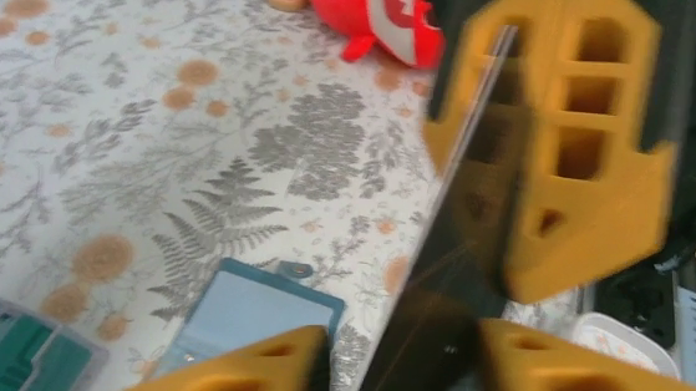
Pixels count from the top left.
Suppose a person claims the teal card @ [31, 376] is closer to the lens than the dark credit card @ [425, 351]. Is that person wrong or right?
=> wrong
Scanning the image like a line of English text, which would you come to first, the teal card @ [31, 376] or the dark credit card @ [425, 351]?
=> the teal card
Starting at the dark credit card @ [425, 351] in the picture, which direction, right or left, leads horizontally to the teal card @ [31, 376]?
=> left
